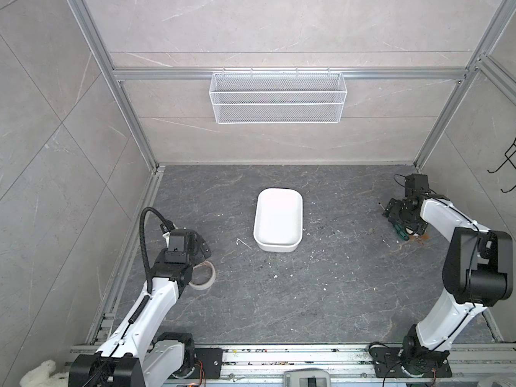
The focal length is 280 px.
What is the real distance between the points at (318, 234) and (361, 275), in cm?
19.8
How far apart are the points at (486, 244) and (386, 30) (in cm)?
66.5
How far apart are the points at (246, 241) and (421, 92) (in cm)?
82.8
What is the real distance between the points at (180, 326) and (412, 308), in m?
0.70
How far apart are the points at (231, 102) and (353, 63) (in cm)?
42.7
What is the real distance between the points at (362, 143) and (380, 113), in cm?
15.1
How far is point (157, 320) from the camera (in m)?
0.51
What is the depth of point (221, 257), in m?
0.96
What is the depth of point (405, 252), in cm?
97.0
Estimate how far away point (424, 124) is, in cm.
111.5
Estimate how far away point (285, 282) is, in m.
0.90
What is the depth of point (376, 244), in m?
0.99
